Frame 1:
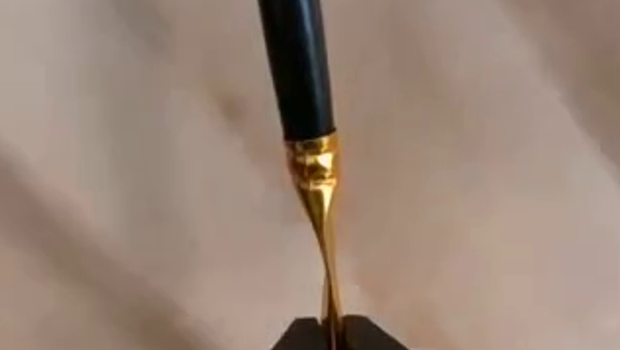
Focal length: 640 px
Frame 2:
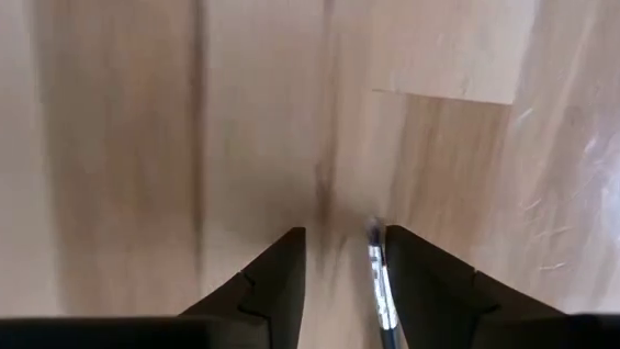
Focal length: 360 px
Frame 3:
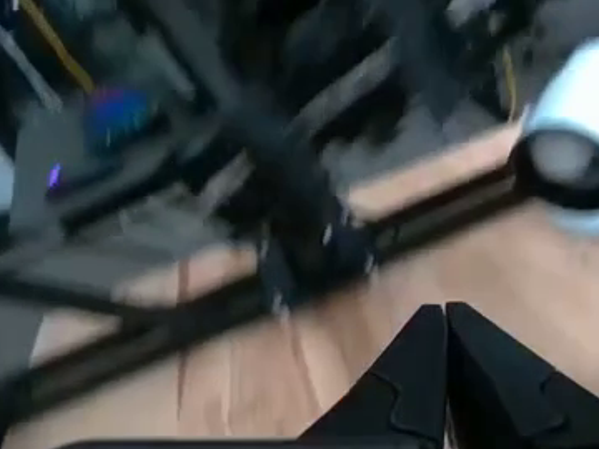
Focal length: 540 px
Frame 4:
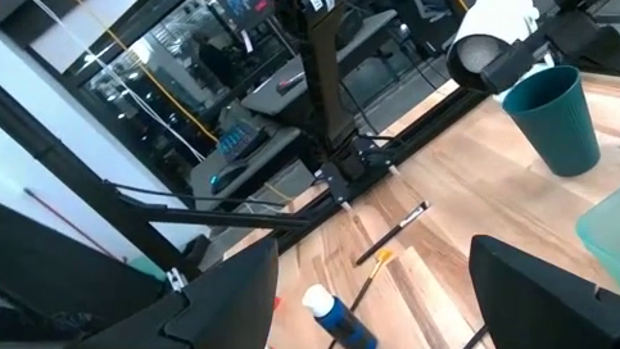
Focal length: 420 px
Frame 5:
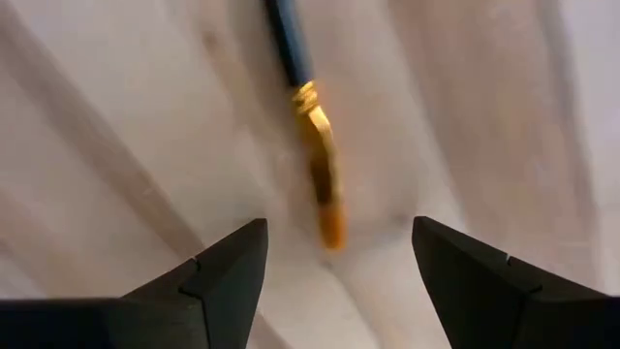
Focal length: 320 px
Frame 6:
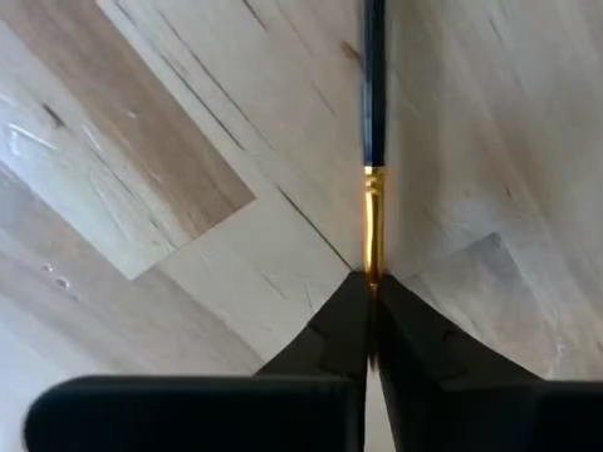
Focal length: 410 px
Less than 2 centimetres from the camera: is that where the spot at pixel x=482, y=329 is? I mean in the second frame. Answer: No.
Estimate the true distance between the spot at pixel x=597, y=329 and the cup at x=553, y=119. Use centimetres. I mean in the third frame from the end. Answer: 41.6 centimetres.
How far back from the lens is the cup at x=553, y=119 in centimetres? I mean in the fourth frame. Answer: 40.8 centimetres.
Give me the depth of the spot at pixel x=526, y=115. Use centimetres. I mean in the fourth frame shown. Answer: 41.9 centimetres.
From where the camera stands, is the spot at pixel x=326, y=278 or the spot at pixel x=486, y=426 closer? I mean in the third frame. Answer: The spot at pixel x=486, y=426.
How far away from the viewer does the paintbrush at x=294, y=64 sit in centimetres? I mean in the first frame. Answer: 9.0 centimetres.
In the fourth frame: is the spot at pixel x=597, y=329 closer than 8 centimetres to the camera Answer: Yes.
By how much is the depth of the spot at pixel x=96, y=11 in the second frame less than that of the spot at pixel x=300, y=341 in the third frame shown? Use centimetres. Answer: 46.5 centimetres.
